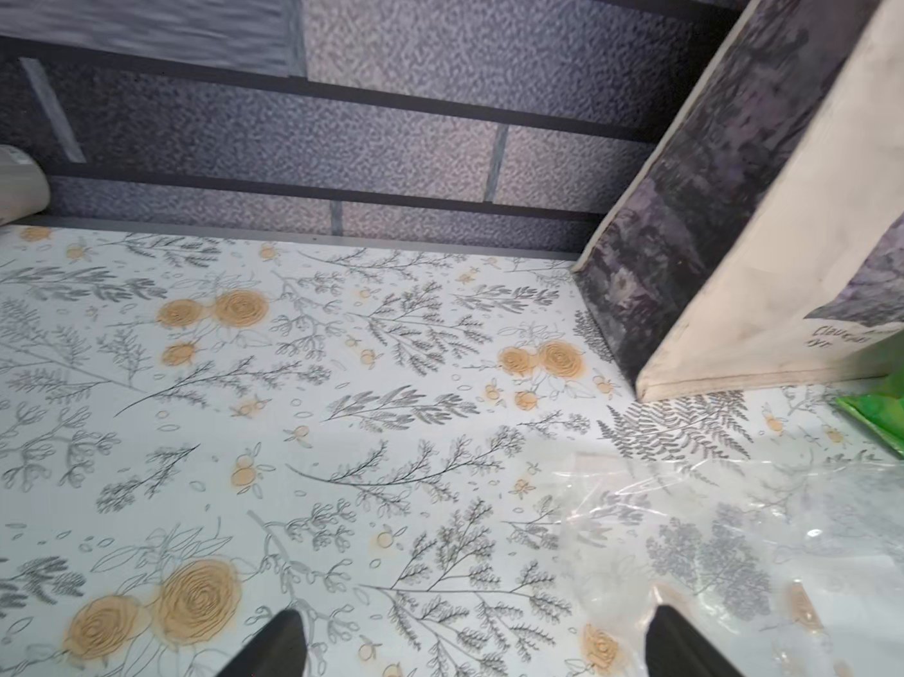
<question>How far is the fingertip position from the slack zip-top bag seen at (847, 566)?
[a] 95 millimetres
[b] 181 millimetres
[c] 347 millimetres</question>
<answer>c</answer>
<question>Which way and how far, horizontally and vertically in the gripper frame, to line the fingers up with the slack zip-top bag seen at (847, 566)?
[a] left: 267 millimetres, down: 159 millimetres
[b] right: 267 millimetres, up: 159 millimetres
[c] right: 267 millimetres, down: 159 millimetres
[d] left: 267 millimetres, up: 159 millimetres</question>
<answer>c</answer>
